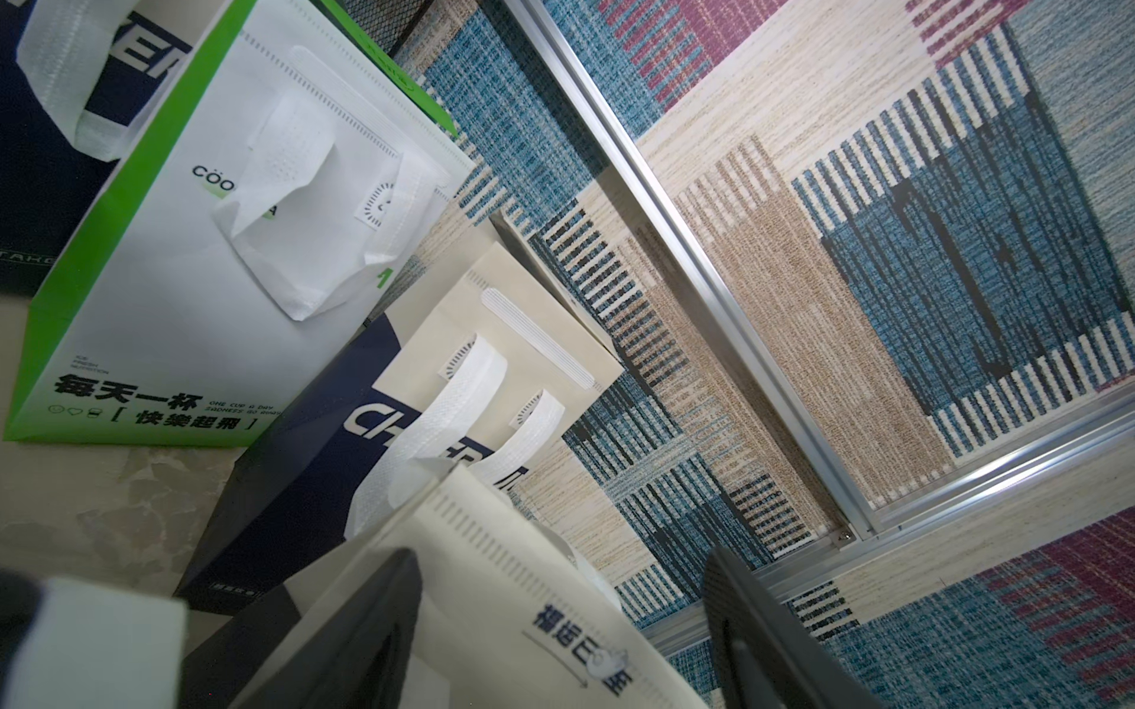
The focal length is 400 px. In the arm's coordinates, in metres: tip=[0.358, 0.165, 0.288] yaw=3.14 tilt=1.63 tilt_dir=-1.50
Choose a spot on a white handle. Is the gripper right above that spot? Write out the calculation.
White handle: at (443, 424)
Where the gripper would land: (557, 582)
Gap right in the image ~ -0.023 m
Gap up in the image ~ 0.093 m
Image right, in the arm's axes = (cos(yaw), sin(yaw)) = (cos(3.14), sin(3.14)) = (-1.000, 0.002)
Image up, in the arm's axes = (-sin(yaw), cos(yaw)) = (-0.002, -1.000)
Move = gap right * image right + gap up * image up = -0.023 * (-1.000, 0.002) + 0.093 * (-0.002, -1.000) = (0.023, -0.093) m
New position = tip + move = (0.358, 0.165) + (0.023, -0.093) = (0.381, 0.072) m
Length of the move = sqrt(0.023**2 + (-0.093)**2) = 0.096 m
Lined up (within 0.02 m)? 0.096 >= 0.02, so no
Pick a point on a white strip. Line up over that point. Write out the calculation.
White strip: at (494, 301)
Where the gripper would land: (557, 582)
Gap right in the image ~ -0.045 m
Gap up in the image ~ 0.128 m
Image right, in the arm's axes = (cos(yaw), sin(yaw)) = (cos(3.14), sin(3.14)) = (-1.000, 0.002)
Image up, in the arm's axes = (-sin(yaw), cos(yaw)) = (-0.002, -1.000)
Move = gap right * image right + gap up * image up = -0.045 * (-1.000, 0.002) + 0.128 * (-0.002, -1.000) = (0.045, -0.128) m
New position = tip + move = (0.358, 0.165) + (0.045, -0.128) = (0.403, 0.037) m
Length of the move = sqrt(0.045**2 + (-0.128)**2) = 0.136 m
Already lined up (within 0.02 m)? 0.136 >= 0.02, so no
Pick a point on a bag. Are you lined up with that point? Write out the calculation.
Bag: at (443, 358)
Where the gripper would land: (557, 582)
Gap right in the image ~ -0.042 m
Gap up in the image ~ 0.118 m
Image right, in the arm's axes = (cos(yaw), sin(yaw)) = (cos(3.14), sin(3.14)) = (-1.000, 0.002)
Image up, in the arm's axes = (-sin(yaw), cos(yaw)) = (-0.002, -1.000)
Move = gap right * image right + gap up * image up = -0.042 * (-1.000, 0.002) + 0.118 * (-0.002, -1.000) = (0.042, -0.118) m
New position = tip + move = (0.358, 0.165) + (0.042, -0.118) = (0.400, 0.047) m
Length of the move = sqrt(0.042**2 + (-0.118)**2) = 0.125 m
Lined up (within 0.02 m)? 0.125 >= 0.02, so no
